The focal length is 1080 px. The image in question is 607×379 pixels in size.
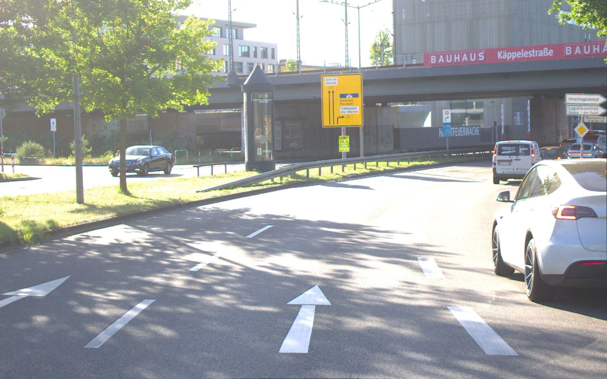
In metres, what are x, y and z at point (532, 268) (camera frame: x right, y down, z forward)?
(2.74, 0.98, 12.83)

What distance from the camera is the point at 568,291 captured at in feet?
36.3

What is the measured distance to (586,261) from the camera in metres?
10.8

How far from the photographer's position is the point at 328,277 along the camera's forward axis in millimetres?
14708

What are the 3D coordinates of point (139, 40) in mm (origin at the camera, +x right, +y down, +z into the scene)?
(-5030, -4467, 33616)

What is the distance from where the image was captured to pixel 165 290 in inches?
516

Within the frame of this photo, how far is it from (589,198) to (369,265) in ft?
17.3

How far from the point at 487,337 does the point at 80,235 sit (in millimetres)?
12029

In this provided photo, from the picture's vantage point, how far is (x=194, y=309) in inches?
448

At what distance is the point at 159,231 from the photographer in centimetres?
2179

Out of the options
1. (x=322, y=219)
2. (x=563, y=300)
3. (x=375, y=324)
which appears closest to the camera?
(x=375, y=324)

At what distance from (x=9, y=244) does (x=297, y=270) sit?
471 centimetres

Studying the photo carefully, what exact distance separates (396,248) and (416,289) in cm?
599

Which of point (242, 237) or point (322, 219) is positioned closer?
point (242, 237)

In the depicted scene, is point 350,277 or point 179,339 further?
point 350,277

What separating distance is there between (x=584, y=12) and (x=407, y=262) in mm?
6526

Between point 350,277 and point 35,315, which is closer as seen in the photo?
point 35,315

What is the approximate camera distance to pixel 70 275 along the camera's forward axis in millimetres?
14209

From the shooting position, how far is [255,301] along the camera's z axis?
40.1 ft

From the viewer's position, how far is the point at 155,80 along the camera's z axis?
34378mm

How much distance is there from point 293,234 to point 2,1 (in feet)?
24.4

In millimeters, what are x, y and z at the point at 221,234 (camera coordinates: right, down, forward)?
(-1587, 961, 21424)

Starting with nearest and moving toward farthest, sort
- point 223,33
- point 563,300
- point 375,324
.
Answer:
point 375,324 → point 563,300 → point 223,33
